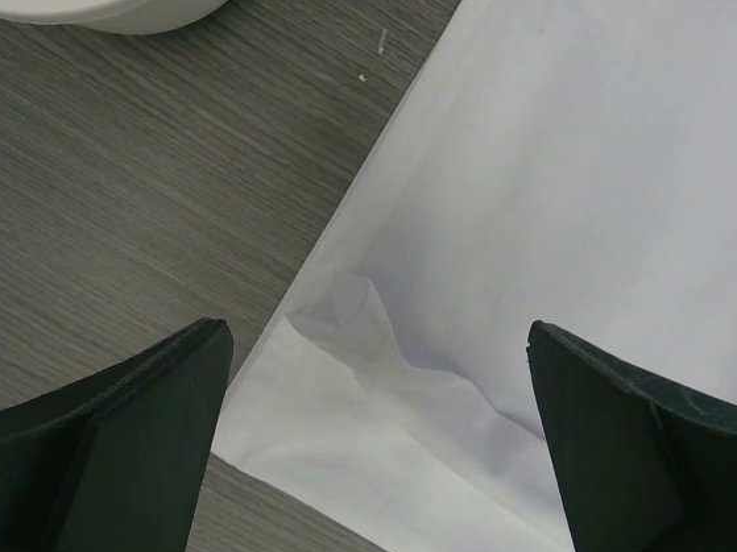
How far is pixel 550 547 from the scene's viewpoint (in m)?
0.227

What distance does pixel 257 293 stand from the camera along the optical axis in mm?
222

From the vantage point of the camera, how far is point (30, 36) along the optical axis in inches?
8.51

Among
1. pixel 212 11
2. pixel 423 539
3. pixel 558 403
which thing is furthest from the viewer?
pixel 423 539

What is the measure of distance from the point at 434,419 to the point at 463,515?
45 millimetres

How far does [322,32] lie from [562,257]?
0.140 metres

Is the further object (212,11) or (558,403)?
(212,11)

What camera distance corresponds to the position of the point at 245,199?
0.220 m

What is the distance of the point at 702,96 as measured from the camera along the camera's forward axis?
0.219 meters

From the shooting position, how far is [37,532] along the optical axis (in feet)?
0.229

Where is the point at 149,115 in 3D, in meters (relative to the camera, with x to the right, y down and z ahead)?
(-0.091, -0.067, 0.218)

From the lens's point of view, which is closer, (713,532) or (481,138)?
(713,532)

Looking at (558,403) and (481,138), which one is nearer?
(558,403)

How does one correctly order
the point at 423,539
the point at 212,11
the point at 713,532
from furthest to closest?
the point at 423,539 > the point at 212,11 > the point at 713,532

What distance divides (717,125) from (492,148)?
101 millimetres

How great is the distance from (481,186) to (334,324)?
87 millimetres

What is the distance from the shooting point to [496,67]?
21.8cm

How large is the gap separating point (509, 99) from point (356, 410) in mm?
149

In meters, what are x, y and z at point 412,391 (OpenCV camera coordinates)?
(0.019, 0.050, 0.224)

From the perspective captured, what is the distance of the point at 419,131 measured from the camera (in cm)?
21.9

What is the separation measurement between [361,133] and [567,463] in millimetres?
153

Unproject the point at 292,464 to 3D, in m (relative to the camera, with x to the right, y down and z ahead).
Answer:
(-0.033, 0.081, 0.225)

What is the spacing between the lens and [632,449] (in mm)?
88
